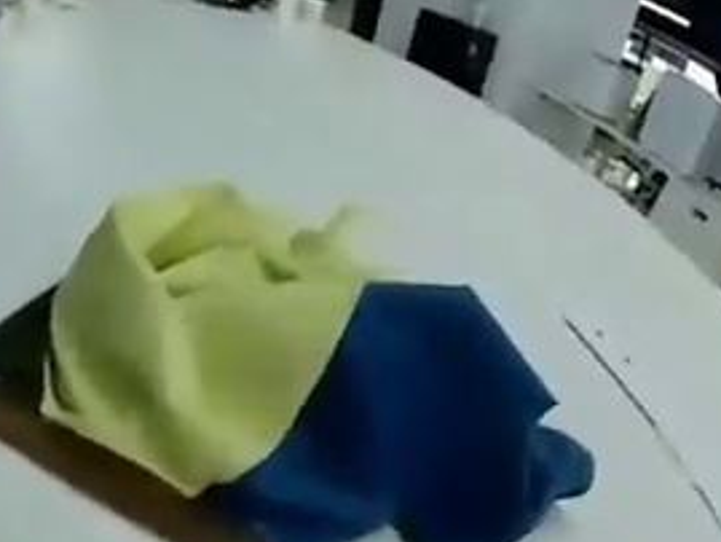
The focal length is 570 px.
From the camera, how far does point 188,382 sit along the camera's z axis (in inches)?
8.14

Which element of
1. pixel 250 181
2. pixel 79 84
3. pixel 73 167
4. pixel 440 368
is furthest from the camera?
pixel 79 84

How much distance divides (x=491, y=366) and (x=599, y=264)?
1.543 feet

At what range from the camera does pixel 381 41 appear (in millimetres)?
3389

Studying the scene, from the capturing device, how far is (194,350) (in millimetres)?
217

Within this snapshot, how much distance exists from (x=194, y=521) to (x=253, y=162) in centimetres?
38.3

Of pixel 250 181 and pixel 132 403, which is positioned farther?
pixel 250 181

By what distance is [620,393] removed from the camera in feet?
1.36

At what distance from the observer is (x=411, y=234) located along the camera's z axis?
495 mm

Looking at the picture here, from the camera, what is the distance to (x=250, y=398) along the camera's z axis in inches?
8.82

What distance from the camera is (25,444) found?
197 millimetres

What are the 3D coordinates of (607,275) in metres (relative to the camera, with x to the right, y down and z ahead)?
(0.289, -0.011, 0.620)

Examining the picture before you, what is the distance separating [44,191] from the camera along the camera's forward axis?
374mm

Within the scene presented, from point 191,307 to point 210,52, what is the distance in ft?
2.67

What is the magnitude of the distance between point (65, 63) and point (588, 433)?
75.8 cm

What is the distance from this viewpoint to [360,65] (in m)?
1.17

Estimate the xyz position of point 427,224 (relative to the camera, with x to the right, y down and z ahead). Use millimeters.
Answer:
(63, -45, 528)

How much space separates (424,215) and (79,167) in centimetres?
31.1

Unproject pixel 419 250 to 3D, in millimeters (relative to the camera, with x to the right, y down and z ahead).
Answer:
(49, -18, 474)

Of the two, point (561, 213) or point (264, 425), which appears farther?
point (561, 213)

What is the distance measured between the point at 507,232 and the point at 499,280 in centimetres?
12.5

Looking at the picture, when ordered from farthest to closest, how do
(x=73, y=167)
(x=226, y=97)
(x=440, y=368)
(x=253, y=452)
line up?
(x=226, y=97) > (x=73, y=167) > (x=440, y=368) > (x=253, y=452)

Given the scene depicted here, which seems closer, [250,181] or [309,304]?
[309,304]
